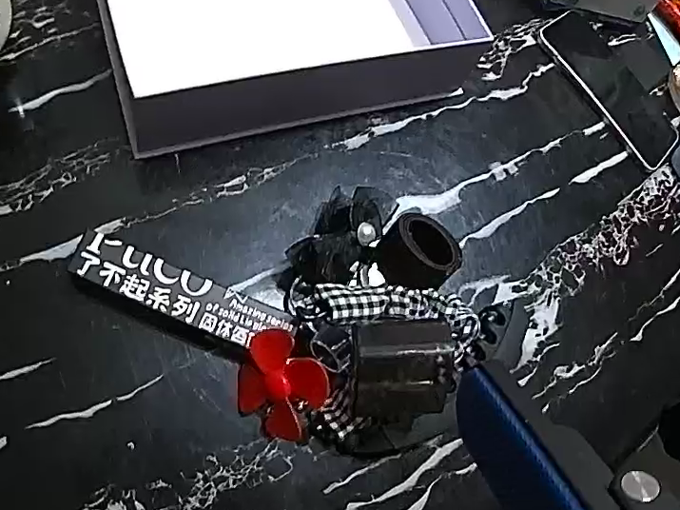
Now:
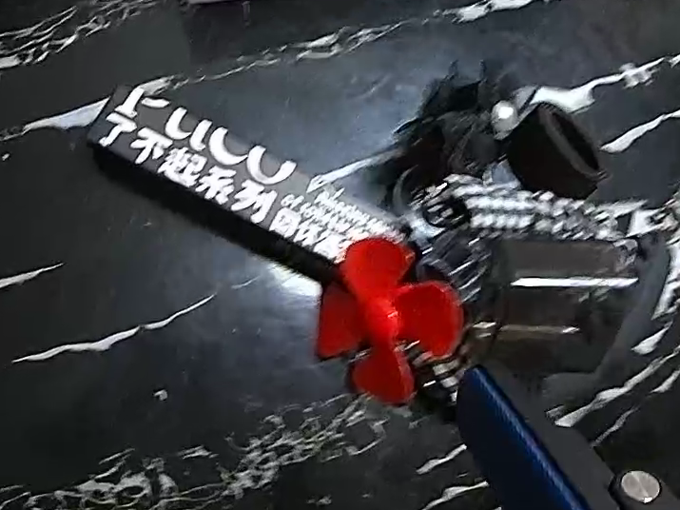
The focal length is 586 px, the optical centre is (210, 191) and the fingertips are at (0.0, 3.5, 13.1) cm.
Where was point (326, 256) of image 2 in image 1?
[239, 343]
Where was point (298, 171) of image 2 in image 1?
[215, 286]
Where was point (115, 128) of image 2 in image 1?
[86, 262]
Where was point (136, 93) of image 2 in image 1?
[100, 234]
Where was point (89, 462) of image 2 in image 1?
[84, 496]
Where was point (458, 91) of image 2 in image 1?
[337, 213]
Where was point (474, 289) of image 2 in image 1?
[347, 360]
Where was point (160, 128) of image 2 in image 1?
[117, 261]
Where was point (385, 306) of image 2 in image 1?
[280, 376]
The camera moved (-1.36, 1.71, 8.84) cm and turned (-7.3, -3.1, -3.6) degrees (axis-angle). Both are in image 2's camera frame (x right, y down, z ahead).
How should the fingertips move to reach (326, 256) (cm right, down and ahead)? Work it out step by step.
Match in image 1: (239, 343)
Lens distortion: small
With the camera's turn undone = (239, 343) rotated by (7.3, 3.1, 3.6) degrees = (263, 268)
Disparity in x = 263 − 326 = -63 px
Pixels from centre = 263 − 210 = 53 px
Depth = (focal length × move right − pixels from centre × move ahead) / disparity = (586 × (-1.36) − 53 × 8.84) / (-63) = (-796.96 − 468.52) / (-63) = -1265.48 / (-63) = 20.1 cm
Right of the camera = (x − centre x) × depth / focal length = (326 − 210) × 20.1 / 586 = 4.0 cm
Down from the camera = (y − centre y) × depth / focal length = (256 − 191) × 20.1 / 586 = 2.2 cm
From the fingertips = (right, down, depth) − fingertips = (4.0, 2.2, 20.1) − (0.0, 3.5, 13.1) = (4.0, -1.3, 7.0) cm
Between the fingers? no
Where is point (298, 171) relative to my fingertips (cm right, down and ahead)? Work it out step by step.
Match in image 1: (215, 286)
Lens distortion: small
With the camera's turn undone = (215, 286) rotated by (7.3, 3.1, 3.6) degrees = (243, 212)
Disparity in x = 243 − 298 = -55 px
Pixels from centre = 243 − 210 = 33 px
Depth = (focal length × move right − pixels from centre × move ahead) / disparity = (586 × (-1.36) − 33 × 8.84) / (-55) = (-796.96 − 291.72) / (-55) = -1088.68 / (-55) = 19.8 cm
Right of the camera = (x − centre x) × depth / focal length = (298 − 210) × 19.8 / 586 = 3.0 cm
Down from the camera = (y − centre y) × depth / focal length = (171 − 191) × 19.8 / 586 = -0.7 cm
From the fingertips = (right, down, depth) − fingertips = (3.0, -0.7, 19.8) − (0.0, 3.5, 13.1) = (3.0, -4.2, 6.7) cm
Between the fingers? no
